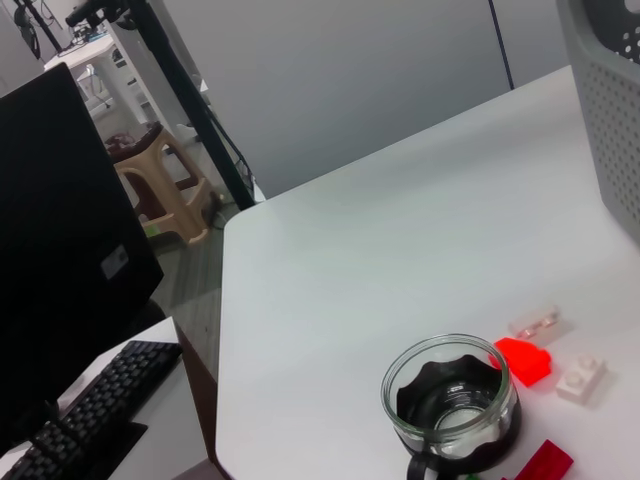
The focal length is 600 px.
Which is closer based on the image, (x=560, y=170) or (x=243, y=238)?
(x=560, y=170)

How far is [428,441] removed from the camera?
1.109 feet

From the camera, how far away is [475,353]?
0.38 metres

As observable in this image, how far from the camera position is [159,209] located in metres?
2.56

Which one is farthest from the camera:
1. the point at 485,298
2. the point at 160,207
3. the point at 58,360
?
the point at 160,207

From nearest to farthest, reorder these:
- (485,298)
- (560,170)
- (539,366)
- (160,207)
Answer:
(539,366) < (485,298) < (560,170) < (160,207)

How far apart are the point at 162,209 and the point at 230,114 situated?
1.81 meters

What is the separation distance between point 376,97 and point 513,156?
0.28 metres

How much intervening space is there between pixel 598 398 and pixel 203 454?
0.53 meters

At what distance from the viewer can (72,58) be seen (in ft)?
11.80

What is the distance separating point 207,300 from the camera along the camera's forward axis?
83.63 inches

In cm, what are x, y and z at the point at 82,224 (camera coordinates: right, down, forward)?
(-32.6, -2.6, 81.6)

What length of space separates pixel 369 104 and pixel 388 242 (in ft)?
1.07

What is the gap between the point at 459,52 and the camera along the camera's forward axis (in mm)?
827

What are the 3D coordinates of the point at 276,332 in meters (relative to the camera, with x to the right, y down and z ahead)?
(-0.044, 0.079, 0.541)

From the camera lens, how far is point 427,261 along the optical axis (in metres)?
0.53

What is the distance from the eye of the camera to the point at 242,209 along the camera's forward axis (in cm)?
138.0

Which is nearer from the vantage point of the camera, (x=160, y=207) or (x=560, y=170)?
(x=560, y=170)

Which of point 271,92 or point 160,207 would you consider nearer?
point 271,92

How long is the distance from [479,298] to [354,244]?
0.17 meters

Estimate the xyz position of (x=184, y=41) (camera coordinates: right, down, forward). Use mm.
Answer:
(-180, -257, 774)

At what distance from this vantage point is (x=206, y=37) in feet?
2.54

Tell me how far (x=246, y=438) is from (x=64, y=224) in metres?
0.47
